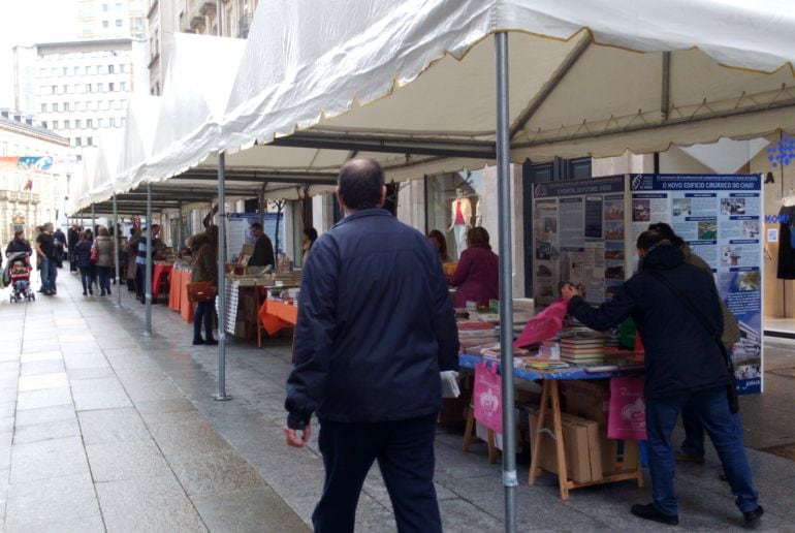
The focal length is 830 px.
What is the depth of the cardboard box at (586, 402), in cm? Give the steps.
Endpoints: (603, 379), (603, 432)
Physical size ≈ 33.9 cm
Apparent size = 432 - 379 = 53 px
Depth = focal length * physical size / apparent size = 830 * 33.9 / 53 = 530.9 cm
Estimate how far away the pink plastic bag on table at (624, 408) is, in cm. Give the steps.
Endpoints: (626, 375), (626, 440)
Physical size ≈ 39.2 cm
Apparent size = 440 - 375 = 65 px
Depth = focal length * physical size / apparent size = 830 * 39.2 / 65 = 500.6 cm
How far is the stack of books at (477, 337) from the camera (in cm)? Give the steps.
Endpoints: (458, 333), (497, 334)
Physical size ≈ 28.5 cm
Apparent size = sqrt((497 - 458)^2 + (334 - 333)^2) = 39 px
Depth = focal length * physical size / apparent size = 830 * 28.5 / 39 = 606.5 cm
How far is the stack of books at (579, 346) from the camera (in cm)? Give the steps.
Endpoints: (560, 348), (604, 348)
Physical size ≈ 27.5 cm
Apparent size = 604 - 560 = 44 px
Depth = focal length * physical size / apparent size = 830 * 27.5 / 44 = 518.8 cm
